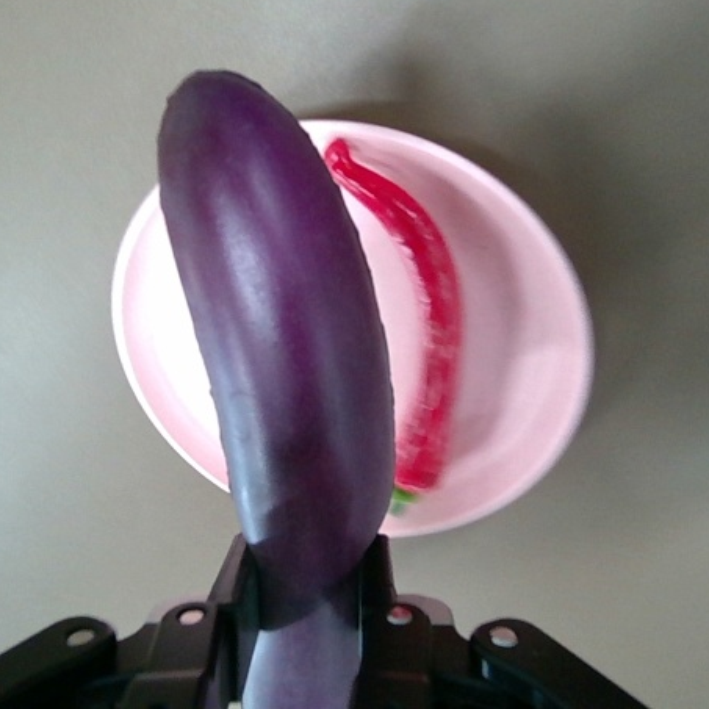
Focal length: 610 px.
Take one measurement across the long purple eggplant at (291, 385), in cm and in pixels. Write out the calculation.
Actual span ~ 3.9 cm
Edge pixels: (214, 399), (388, 369)
Span in pixels = sqrt((388 - 214)**2 + (399 - 369)**2) = 177 px
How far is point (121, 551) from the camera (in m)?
0.383
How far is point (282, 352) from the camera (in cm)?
12.3
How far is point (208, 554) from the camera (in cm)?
36.9
